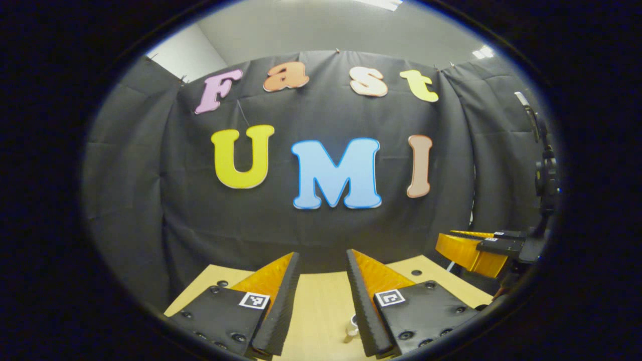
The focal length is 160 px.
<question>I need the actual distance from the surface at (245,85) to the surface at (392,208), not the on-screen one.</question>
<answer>31 inches</answer>
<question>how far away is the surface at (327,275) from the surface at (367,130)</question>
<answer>23 inches</answer>
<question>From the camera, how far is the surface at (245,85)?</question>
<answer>19 inches</answer>
